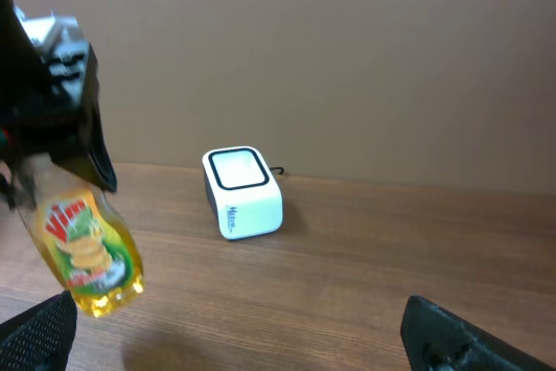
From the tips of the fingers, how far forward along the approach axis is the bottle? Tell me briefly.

Looks like 11.7 centimeters.

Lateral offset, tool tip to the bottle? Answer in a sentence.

It comes to 10.7 centimeters left.

